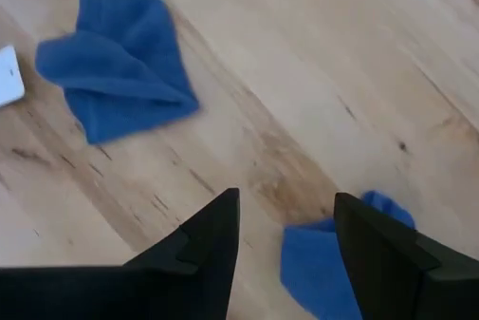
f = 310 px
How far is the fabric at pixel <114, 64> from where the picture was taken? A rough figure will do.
around 8 inches
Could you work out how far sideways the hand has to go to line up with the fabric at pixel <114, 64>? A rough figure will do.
left 4 inches
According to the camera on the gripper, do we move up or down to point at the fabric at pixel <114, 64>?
up
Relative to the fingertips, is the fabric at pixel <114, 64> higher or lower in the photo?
higher
